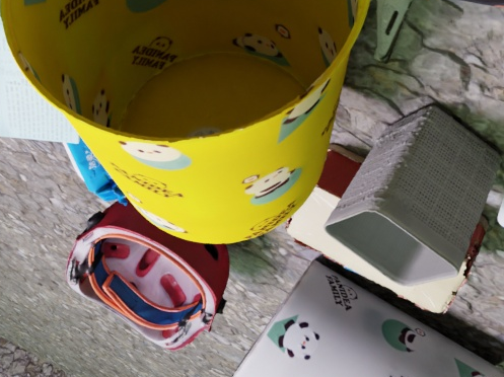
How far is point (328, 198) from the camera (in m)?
0.82
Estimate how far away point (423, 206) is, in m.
0.71
